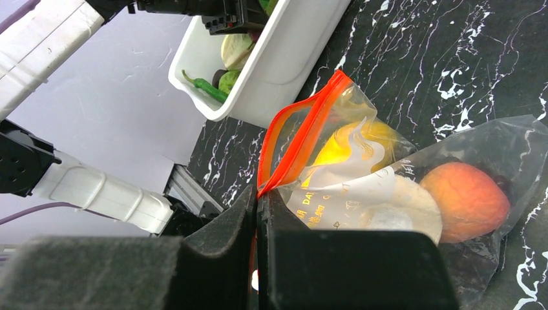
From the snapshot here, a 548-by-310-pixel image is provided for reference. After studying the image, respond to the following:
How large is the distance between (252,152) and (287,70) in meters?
0.196

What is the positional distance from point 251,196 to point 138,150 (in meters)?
0.714

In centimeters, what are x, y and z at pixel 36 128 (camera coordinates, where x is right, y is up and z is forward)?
(-51.3, 6.4, 59.8)

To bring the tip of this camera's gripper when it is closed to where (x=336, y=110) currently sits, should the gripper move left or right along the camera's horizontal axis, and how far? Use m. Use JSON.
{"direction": "right", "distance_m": 0.049}

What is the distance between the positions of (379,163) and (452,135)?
0.200m

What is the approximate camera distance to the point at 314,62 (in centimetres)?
49.8

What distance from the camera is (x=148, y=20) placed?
2.161 ft

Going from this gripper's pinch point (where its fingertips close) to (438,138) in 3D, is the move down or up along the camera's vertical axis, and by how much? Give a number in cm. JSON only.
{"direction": "up", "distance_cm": 4.1}

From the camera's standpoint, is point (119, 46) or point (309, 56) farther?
point (119, 46)

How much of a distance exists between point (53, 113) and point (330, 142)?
0.680 meters

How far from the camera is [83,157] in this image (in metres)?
0.671

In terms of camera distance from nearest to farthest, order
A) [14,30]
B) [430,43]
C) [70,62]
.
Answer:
[14,30] < [430,43] < [70,62]

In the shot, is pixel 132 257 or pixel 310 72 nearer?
pixel 132 257

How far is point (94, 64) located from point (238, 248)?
711 millimetres

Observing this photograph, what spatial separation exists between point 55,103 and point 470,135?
764mm

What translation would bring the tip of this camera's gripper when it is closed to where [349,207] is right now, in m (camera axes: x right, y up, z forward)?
(0.058, -0.016, 0.035)

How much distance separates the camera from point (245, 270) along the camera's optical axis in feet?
0.319

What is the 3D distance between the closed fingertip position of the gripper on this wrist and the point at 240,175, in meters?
0.461

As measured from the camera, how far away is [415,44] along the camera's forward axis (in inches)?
15.64

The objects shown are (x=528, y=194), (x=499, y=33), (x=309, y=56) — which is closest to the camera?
(x=528, y=194)

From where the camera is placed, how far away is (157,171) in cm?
79.8

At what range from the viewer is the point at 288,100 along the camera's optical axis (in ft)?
1.679

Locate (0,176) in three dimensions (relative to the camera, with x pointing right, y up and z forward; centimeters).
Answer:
(-31.5, -2.2, 32.0)

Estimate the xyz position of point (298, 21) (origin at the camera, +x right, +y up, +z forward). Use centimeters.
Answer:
(3.7, 20.7, 42.4)

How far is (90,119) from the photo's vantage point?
0.654m

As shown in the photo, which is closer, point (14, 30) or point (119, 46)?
point (14, 30)

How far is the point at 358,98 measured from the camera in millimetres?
193
